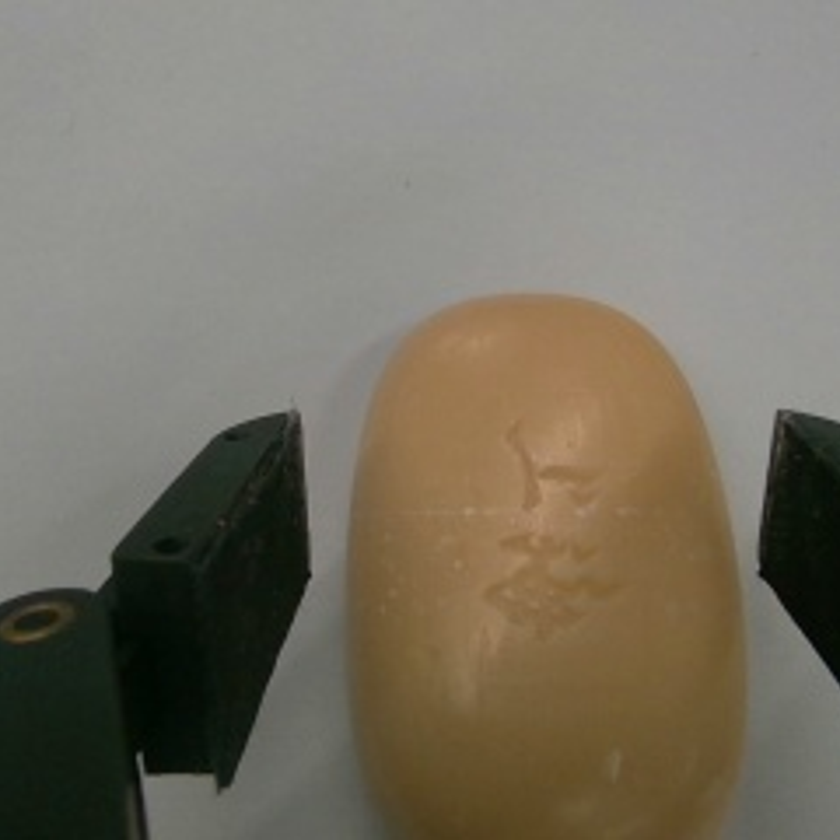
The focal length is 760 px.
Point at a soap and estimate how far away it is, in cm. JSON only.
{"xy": [544, 624], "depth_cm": 8.5}
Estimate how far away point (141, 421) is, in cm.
14.1
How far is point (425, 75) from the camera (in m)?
0.181
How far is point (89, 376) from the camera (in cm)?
14.5
